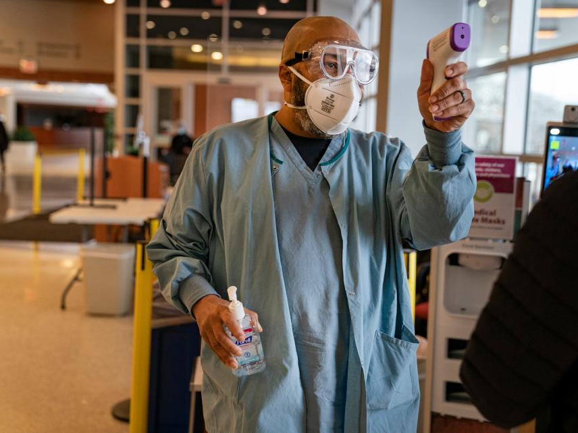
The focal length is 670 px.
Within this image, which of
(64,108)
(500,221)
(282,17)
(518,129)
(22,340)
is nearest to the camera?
(500,221)

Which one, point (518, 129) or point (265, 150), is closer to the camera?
point (265, 150)

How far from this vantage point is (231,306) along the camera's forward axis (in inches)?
56.9

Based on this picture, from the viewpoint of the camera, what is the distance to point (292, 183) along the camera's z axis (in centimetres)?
161

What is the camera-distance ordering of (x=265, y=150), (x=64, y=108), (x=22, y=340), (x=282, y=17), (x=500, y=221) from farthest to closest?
1. (x=64, y=108)
2. (x=282, y=17)
3. (x=22, y=340)
4. (x=500, y=221)
5. (x=265, y=150)

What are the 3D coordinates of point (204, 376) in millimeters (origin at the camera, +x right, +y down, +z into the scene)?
(-217, 411, 1727)

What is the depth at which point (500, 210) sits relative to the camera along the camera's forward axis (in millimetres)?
2408

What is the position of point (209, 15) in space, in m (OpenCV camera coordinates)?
(-1.58, -4.02, 13.44)

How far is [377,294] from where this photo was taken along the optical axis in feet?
5.22

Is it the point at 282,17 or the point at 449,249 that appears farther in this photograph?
the point at 282,17

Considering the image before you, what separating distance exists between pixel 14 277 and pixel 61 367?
113 inches

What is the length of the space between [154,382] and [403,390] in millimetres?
1742

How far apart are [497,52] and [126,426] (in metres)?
3.06

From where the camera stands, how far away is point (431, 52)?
1305 millimetres

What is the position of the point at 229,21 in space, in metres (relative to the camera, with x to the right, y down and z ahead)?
(-1.19, -3.91, 13.45)

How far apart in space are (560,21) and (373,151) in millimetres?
2224

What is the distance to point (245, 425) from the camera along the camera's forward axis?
1.53m

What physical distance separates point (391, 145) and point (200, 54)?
12486mm

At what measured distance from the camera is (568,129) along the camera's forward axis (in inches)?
82.8

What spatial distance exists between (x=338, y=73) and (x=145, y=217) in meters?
3.95

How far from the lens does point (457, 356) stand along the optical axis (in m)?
2.58

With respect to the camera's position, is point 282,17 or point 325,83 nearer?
point 325,83

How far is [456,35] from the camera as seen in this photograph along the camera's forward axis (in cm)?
123
